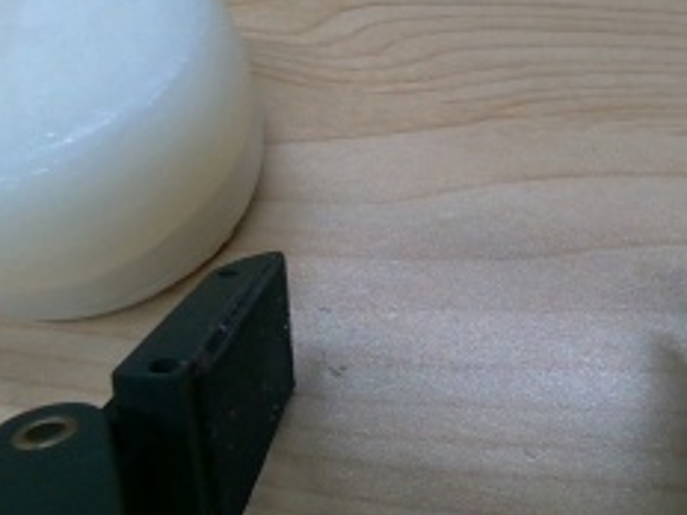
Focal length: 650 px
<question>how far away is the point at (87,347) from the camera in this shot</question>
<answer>Its depth is about 116 mm.</answer>
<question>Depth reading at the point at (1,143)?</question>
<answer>Roughly 93 mm from the viewpoint.</answer>
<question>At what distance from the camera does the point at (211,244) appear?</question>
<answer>The depth is 113 mm.</answer>
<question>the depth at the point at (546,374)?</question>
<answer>Around 101 mm.</answer>
